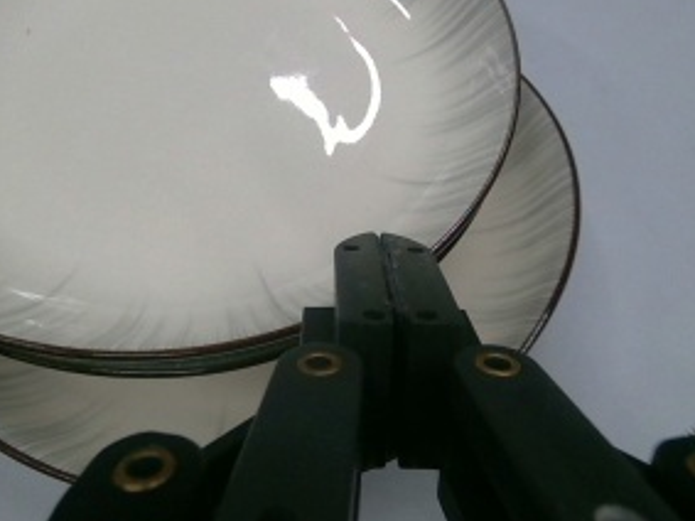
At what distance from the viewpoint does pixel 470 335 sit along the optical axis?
0.080 m

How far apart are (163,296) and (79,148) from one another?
6.8 cm

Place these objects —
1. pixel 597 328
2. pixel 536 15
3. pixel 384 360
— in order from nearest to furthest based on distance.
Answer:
1. pixel 384 360
2. pixel 597 328
3. pixel 536 15

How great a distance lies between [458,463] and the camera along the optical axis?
0.071m

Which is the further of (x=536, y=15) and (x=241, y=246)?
(x=536, y=15)

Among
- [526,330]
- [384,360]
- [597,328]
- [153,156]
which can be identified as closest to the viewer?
[384,360]

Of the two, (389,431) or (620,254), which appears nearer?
(389,431)

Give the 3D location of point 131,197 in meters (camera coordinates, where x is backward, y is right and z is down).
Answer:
(-0.169, -0.069, -0.020)

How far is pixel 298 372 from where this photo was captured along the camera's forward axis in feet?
0.229

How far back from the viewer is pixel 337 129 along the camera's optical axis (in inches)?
7.11

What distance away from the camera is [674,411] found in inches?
5.38

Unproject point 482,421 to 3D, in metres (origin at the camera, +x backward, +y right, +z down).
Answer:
(-0.061, 0.016, 0.019)

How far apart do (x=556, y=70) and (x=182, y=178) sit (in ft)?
0.513

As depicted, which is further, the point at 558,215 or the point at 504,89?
the point at 504,89

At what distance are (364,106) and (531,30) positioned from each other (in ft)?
0.343

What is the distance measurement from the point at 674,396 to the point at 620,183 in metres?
0.077

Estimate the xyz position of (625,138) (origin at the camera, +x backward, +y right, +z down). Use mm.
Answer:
(-197, 101, -44)

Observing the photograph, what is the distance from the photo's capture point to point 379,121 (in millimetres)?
181

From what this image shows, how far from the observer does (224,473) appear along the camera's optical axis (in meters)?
0.063

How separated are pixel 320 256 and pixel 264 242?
18 mm

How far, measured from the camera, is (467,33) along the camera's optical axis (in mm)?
176

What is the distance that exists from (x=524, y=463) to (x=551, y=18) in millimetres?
242

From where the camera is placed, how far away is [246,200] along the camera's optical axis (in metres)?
0.169
